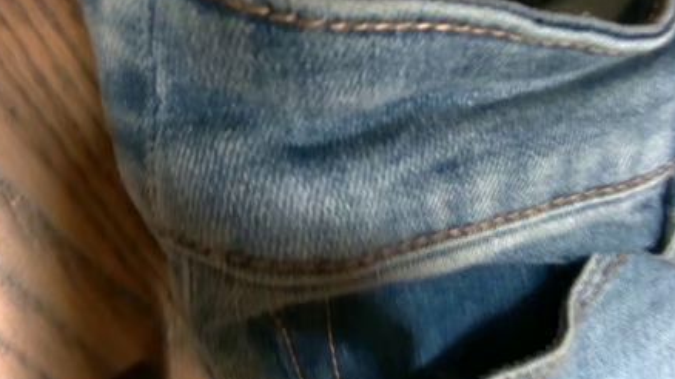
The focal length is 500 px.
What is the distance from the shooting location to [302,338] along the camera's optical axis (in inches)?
3.55

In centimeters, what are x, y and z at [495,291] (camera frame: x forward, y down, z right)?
(10.1, 2.0, 3.1)

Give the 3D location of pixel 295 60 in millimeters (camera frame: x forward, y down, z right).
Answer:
(69, -17, -6)

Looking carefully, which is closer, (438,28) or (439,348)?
(438,28)

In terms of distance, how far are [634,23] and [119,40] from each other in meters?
0.084

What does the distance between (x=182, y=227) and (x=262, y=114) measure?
21 mm

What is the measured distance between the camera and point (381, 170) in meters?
0.077

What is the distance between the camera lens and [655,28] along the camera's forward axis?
8.8 centimetres

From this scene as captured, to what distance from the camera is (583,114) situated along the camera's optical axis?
8.8cm

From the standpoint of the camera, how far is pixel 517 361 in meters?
0.107

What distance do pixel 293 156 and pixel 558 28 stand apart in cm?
4.5

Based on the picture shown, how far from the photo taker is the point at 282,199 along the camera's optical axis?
73 mm

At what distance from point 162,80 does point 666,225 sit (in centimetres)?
9.8

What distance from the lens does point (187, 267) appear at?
7.8 cm

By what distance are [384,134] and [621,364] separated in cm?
8.9

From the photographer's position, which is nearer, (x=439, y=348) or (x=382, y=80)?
(x=382, y=80)

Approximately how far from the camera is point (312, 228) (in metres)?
0.076

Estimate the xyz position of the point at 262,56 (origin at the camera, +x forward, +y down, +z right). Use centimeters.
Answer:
(6.8, -1.8, -1.0)

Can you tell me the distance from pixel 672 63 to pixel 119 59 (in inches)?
3.61

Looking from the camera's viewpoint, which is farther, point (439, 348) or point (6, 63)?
point (439, 348)

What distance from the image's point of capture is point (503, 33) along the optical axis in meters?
0.076
